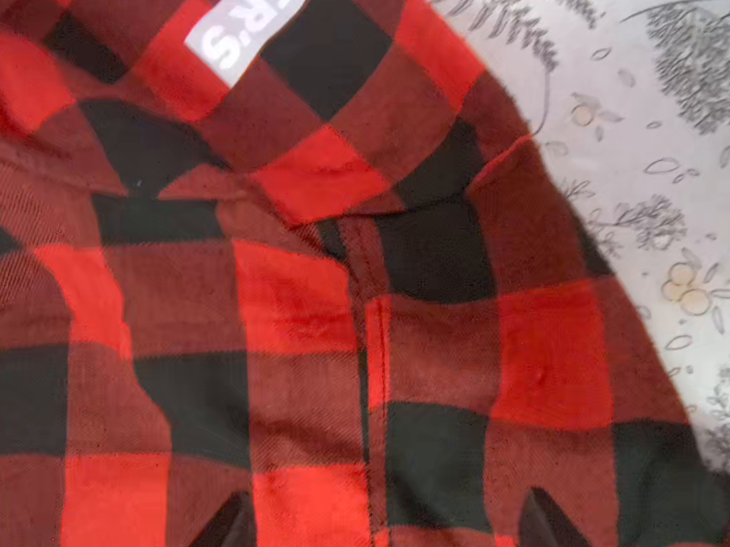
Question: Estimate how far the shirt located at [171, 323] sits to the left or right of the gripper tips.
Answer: Roughly 0.073 m to the left.

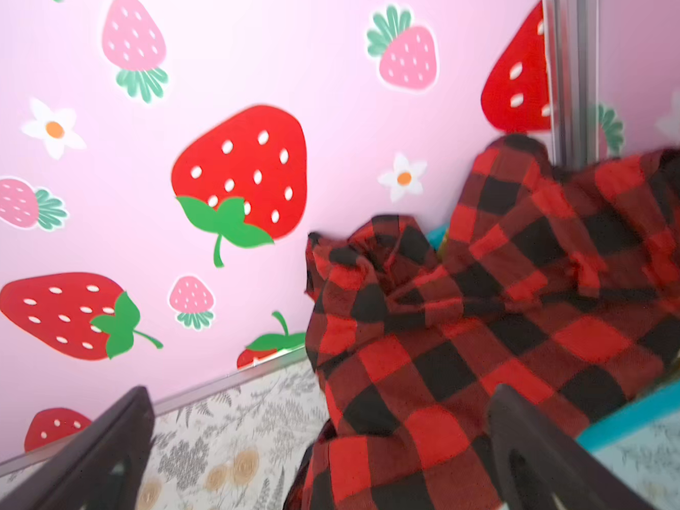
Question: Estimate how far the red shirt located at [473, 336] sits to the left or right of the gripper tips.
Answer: Roughly 0.145 m to the right.

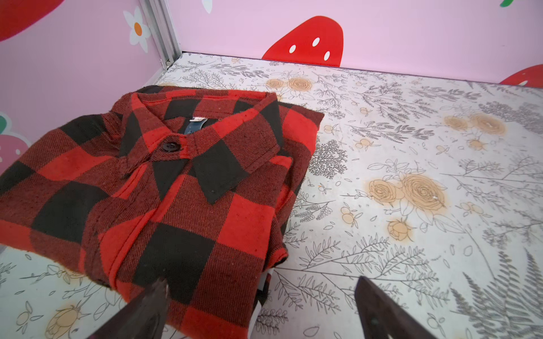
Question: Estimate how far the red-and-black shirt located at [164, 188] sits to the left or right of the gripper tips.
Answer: Roughly 0.073 m to the left.

